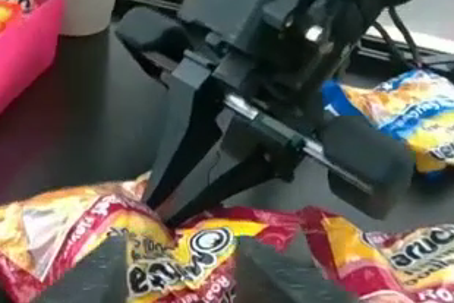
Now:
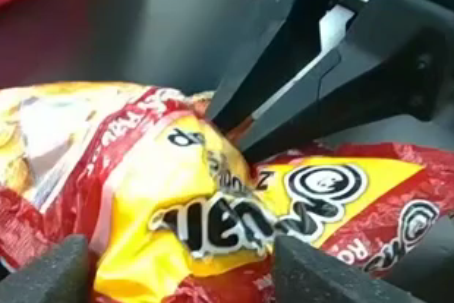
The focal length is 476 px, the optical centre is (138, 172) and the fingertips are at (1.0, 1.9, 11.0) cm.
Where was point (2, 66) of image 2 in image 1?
[0, 167]
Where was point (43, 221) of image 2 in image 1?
[41, 285]
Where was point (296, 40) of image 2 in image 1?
[198, 139]
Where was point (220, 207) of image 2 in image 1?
[135, 271]
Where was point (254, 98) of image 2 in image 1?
[173, 181]
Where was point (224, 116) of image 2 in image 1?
[156, 193]
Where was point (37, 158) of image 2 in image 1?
[35, 249]
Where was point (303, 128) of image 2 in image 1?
[205, 200]
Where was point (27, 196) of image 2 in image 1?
[31, 272]
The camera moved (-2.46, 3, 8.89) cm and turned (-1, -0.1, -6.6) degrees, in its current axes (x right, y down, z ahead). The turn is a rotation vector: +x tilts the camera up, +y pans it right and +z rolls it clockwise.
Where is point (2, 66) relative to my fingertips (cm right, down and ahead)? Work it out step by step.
Same point in image 1: (0, 167)
Lens distortion: small
Corrected for the turn = (0, 167) rotated by (1, 0.1, 6.6) degrees = (3, 143)
Shift in y = 143 - 66 = 77 px
Pixels from centre = 143 - 172 = -29 px
Depth = (focal length * move down - pixels from centre * move ahead) / shift = (476 * 3 - (-29) * 8.89) / 77 = (1428 - (-257.81)) / 77 = 1685.81 / 77 = 21.9 cm
Right of the camera = (x - centre x) * depth / focal length = (2 - 138) * 21.9 / 476 = -6.3 cm
Down from the camera = (y - centre y) * depth / focal length = (66 - 172) * 21.9 / 476 = -4.9 cm
Offset = (right, down, depth) - fingertips = (-6.3, -4.9, 21.9) - (1.0, 1.9, 11.0) = (-7.3, -6.8, 10.9) cm
Is that point where the fingertips would close? no
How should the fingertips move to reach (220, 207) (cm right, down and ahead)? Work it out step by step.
Same point in image 1: (135, 271)
Lens distortion: small
Corrected for the turn = (135, 271) rotated by (1, 0.1, 6.6) degrees = (125, 261)
Shift in x = 125 - 220 = -95 px
Pixels from centre = 125 - 138 = -13 px
Depth = (focal length * move right - pixels from centre * move ahead) / shift = (476 * (-2.46) - (-13) * 8.89) / (-95) = (-1170.96 - (-115.57)) / (-95) = -1055.39 / (-95) = 11.1 cm
Right of the camera = (x - centre x) * depth / focal length = (220 - 138) * 11.1 / 476 = 1.9 cm
Down from the camera = (y - centre y) * depth / focal length = (207 - 172) * 11.1 / 476 = 0.8 cm
Offset = (right, down, depth) - fingertips = (1.9, 0.8, 11.1) - (1.0, 1.9, 11.0) = (0.9, -1.1, 0.1) cm
Is that point where the fingertips would close? maybe
